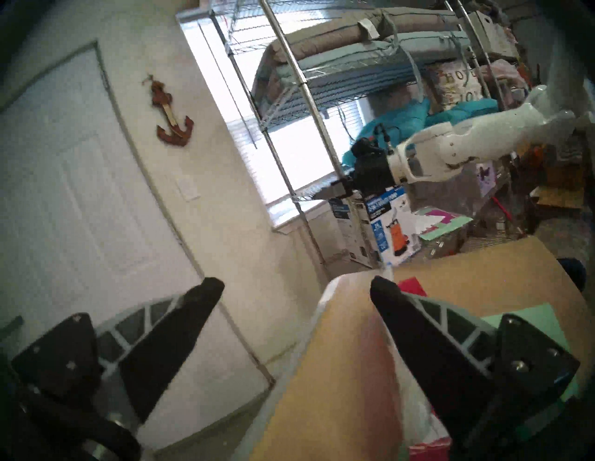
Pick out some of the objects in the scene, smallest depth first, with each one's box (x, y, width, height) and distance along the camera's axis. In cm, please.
1. folded mattress pad: [252, 7, 207, 94], 67.8 cm
2. folded mattress pad: [256, 31, 214, 88], 72.3 cm
3. blue and white box: [329, 187, 92, 80], 82.5 cm
4. metal wire shelf: [262, 53, 177, 76], 82.7 cm
5. green paper sheet: [416, 207, 57, 34], 89.7 cm
6. wooden anchor decoration: [143, 75, 51, 71], 91.9 cm
7. metal wire shelf: [217, 8, 128, 46], 92.3 cm
8. teal pillow: [425, 98, 73, 29], 94.2 cm
9. white light switch: [176, 175, 24, 26], 96.2 cm
10. teal pillow: [342, 98, 88, 70], 99.2 cm
11. white printed pillow: [426, 60, 58, 50], 99.4 cm
12. window: [182, 11, 181, 215], 123.5 cm

